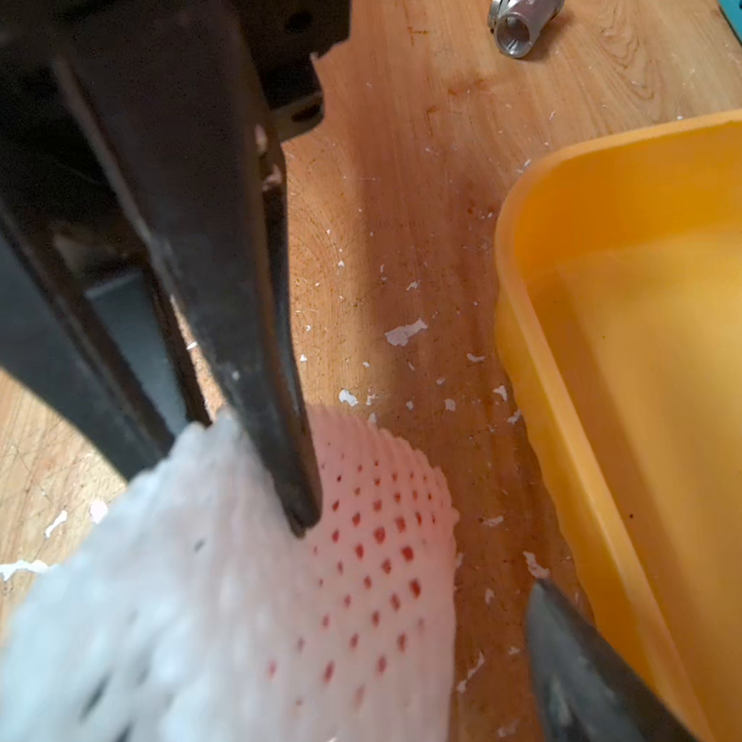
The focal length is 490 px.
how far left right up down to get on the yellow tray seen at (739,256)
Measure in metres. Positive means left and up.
(-0.179, 0.015)
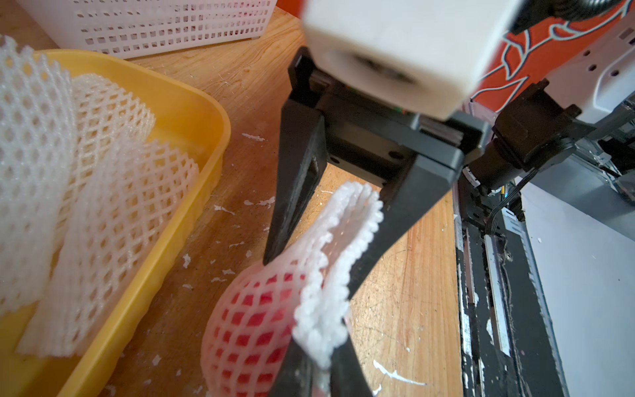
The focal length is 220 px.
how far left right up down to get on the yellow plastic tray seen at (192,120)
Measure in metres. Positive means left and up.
(0.128, 0.047)
